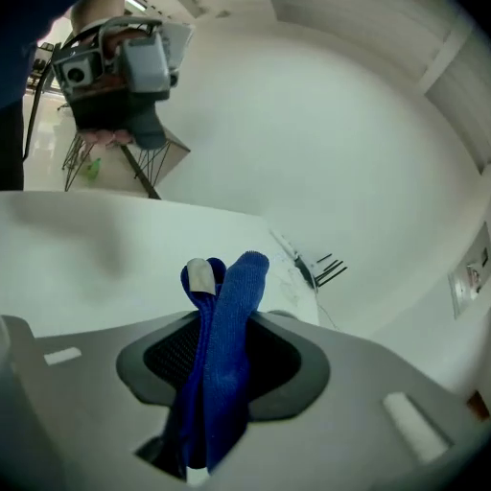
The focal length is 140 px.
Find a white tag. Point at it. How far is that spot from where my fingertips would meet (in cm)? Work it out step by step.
Where the fingertips would meet: at (217, 309), depth ≈ 10.7 cm
White tag: at (199, 276), depth ≈ 10.4 cm
Ahead = object depth − fingertip depth = 10.4 − 10.7 = -0.3 cm
Right of the fingertips ≈ -1.2 cm
Down from the fingertips ≈ -2.7 cm
Straight-line distance = √(ahead² + right² + down²) = √((-0.3)² + (-1.2)² + (-2.7)²) = 3.0 cm
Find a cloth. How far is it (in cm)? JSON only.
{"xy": [232, 307], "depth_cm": 8.6}
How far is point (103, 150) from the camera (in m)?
1.372
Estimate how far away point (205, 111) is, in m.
1.093
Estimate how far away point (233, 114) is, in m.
0.999
